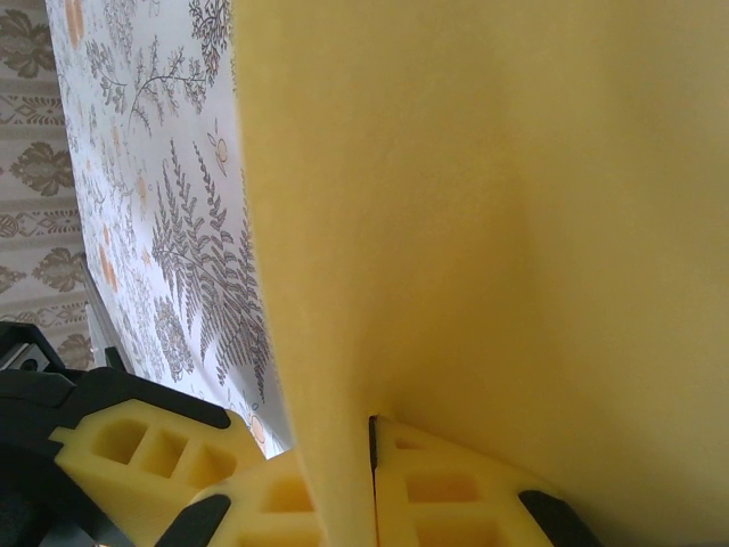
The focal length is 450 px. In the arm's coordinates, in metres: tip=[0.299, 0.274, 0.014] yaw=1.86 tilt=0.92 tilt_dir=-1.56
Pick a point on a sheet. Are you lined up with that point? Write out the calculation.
Sheet: pixel (148, 79)
Spot straight below the gripper: (394, 432)
Error right in the image ≈ -0.160 m
Error up in the image ≈ 0.099 m
Image right, in the arm's axes = (cos(yaw), sin(yaw)) = (cos(1.86), sin(1.86)) = (-0.285, 0.958)
Image up, in the arm's axes = (-sin(yaw), cos(yaw)) = (-0.958, -0.285)
Move = error right × image right + error up × image up = -0.160 × (-0.285, 0.958) + 0.099 × (-0.958, -0.285) = (-0.049, -0.181) m
New position = tip + move = (0.299, 0.274) + (-0.049, -0.181) = (0.250, 0.093) m
Distance to move = √((-0.049)² + (-0.181)²) = 0.188 m
Lined up (within 0.02 m)? 0.188 ≥ 0.02, so no
